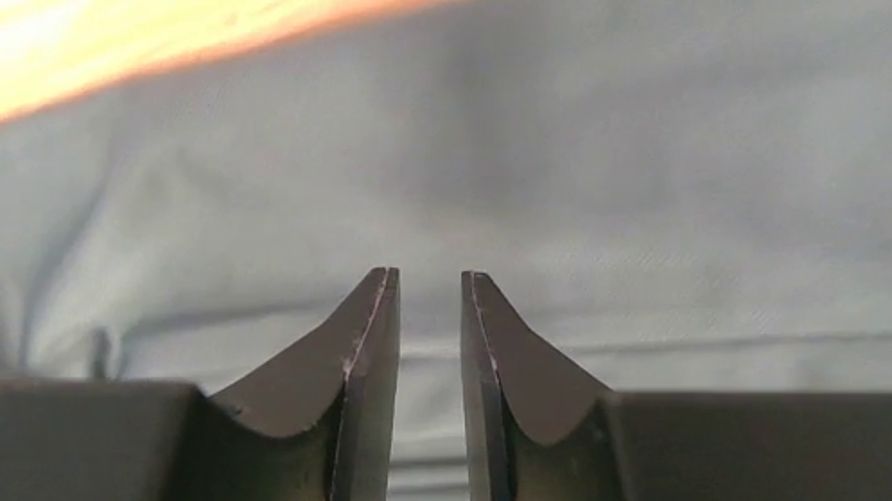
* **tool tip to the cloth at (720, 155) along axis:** 38 millimetres.
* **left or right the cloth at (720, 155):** Right.
